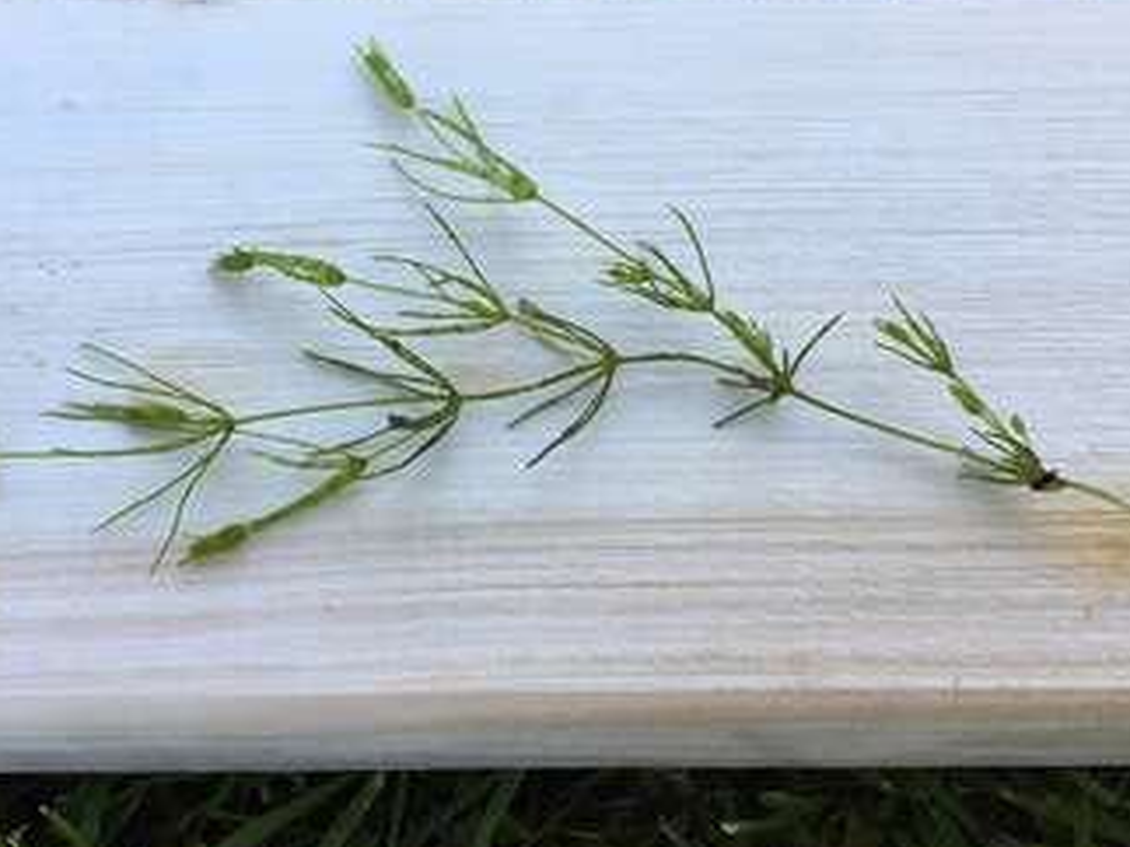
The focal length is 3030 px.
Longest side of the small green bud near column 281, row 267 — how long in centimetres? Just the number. 1.6
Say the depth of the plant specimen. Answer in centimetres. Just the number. 35.9
